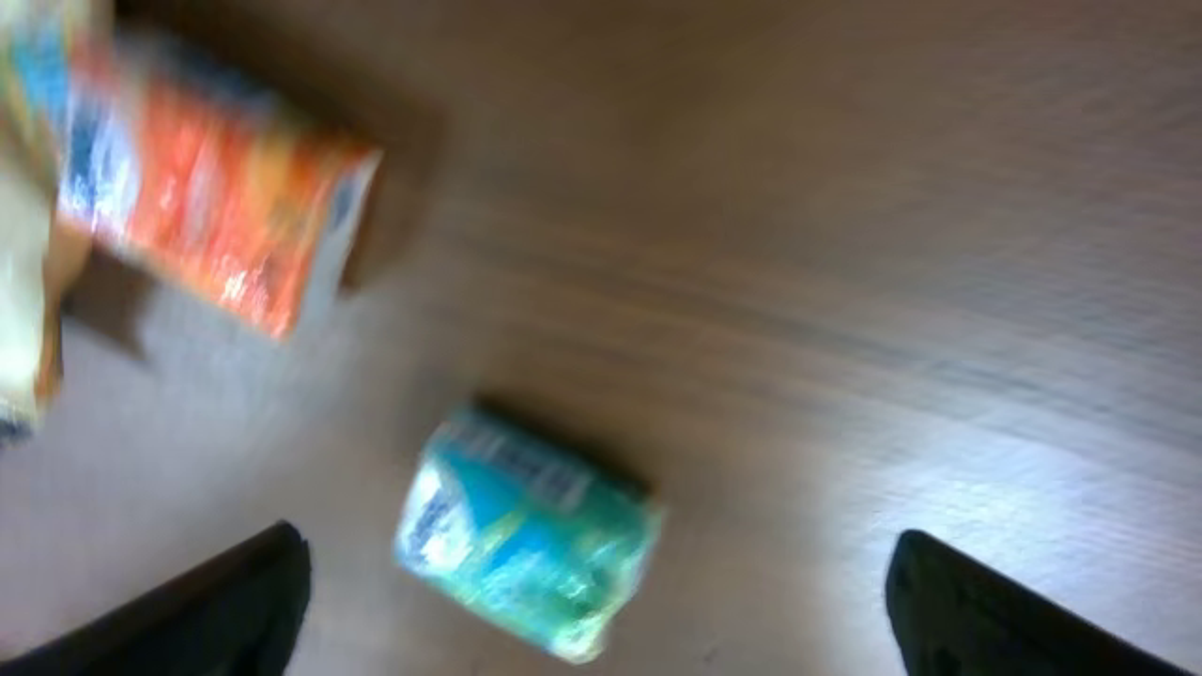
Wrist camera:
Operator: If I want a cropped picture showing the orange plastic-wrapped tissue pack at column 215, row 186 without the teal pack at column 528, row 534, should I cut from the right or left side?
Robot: Right
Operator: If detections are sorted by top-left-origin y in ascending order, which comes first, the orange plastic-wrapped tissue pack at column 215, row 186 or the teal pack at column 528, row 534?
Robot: The orange plastic-wrapped tissue pack
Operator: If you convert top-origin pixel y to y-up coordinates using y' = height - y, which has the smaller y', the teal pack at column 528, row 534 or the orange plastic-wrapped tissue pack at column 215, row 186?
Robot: The teal pack
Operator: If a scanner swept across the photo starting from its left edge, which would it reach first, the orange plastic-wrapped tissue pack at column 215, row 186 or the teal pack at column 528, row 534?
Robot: The orange plastic-wrapped tissue pack
